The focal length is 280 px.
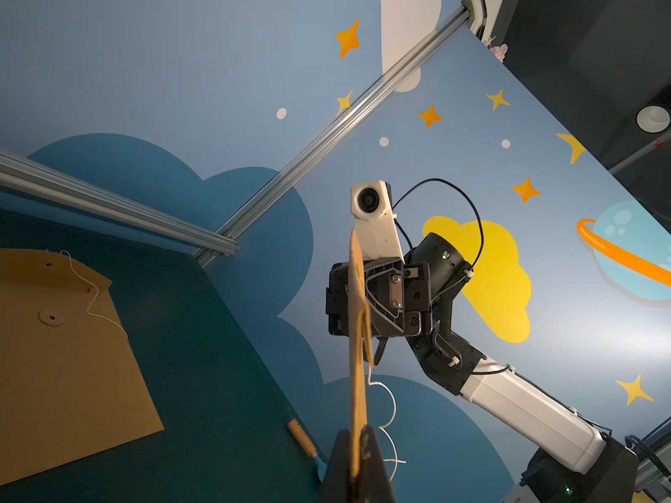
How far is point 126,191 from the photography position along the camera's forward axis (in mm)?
540

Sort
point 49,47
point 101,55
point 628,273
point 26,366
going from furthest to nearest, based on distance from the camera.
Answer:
point 628,273, point 101,55, point 49,47, point 26,366

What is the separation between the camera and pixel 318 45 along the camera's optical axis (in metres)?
0.56

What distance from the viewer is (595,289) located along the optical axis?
23.66 inches

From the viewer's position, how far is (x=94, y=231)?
0.53 meters

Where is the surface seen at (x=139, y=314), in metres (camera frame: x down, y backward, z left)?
(0.098, -0.480, 0.320)

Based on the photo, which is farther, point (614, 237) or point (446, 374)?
point (614, 237)

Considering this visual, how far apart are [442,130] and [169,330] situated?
739 millimetres

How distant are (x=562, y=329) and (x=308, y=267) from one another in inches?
24.49

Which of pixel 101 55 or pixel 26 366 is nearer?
pixel 26 366

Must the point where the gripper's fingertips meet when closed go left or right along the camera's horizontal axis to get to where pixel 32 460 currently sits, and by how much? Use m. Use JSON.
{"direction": "left", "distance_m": 0.282}

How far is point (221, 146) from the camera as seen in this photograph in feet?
1.96

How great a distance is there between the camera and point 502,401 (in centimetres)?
31.2

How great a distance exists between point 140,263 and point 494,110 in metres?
0.86

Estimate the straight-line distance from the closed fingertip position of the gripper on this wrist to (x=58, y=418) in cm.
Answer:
37.2

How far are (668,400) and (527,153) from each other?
59.7cm

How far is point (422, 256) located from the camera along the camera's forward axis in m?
0.32

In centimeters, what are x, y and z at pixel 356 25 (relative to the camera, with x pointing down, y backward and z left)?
(-41.3, -58.5, -4.5)

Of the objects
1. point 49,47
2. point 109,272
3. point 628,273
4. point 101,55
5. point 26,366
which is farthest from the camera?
point 628,273

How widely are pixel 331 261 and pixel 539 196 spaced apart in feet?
1.74

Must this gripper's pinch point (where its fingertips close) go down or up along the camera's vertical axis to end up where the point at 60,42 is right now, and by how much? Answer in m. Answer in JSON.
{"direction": "up", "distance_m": 0.277}

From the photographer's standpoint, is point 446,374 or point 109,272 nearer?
point 446,374

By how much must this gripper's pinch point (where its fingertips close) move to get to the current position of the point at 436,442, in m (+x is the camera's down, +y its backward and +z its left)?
(0.366, -0.530, -0.233)

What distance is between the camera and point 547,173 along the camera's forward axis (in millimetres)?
661

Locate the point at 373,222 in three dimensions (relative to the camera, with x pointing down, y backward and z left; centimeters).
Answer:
(-2.5, -27.2, -3.8)

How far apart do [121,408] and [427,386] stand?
580 mm

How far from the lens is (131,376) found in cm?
39.4
